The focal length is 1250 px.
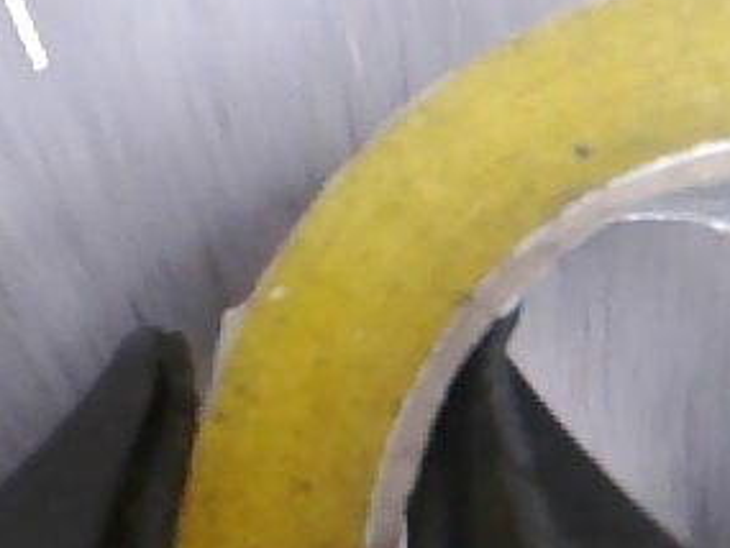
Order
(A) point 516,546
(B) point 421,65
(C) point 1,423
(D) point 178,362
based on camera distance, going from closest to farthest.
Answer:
(A) point 516,546
(D) point 178,362
(C) point 1,423
(B) point 421,65

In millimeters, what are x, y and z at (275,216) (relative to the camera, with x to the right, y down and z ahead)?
(-16, -10, 227)

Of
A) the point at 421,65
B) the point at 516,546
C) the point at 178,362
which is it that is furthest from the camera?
the point at 421,65

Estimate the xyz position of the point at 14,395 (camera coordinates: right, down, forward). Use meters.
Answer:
(-0.060, 0.021, 0.216)

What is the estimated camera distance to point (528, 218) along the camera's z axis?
103mm

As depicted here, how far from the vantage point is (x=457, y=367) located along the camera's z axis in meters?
0.104

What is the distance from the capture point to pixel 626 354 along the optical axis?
23.2 centimetres

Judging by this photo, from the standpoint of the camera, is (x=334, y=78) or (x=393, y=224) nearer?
(x=393, y=224)

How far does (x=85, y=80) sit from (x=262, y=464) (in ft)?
0.457

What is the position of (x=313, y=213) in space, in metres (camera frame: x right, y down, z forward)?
(-0.004, -0.005, 0.107)

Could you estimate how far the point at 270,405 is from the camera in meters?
0.105

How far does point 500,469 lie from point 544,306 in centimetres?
13.9

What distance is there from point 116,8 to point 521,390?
0.492 feet

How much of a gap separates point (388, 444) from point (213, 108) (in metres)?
0.136

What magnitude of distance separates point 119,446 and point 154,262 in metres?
0.130

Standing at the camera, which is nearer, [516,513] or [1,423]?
[516,513]

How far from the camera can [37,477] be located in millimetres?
91

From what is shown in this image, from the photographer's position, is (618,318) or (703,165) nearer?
(703,165)

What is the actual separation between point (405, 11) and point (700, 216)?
3.69 inches

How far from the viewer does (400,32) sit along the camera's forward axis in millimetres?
237

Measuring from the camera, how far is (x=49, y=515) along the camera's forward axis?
85 mm

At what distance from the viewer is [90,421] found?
0.331 feet

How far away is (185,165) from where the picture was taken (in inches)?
8.92
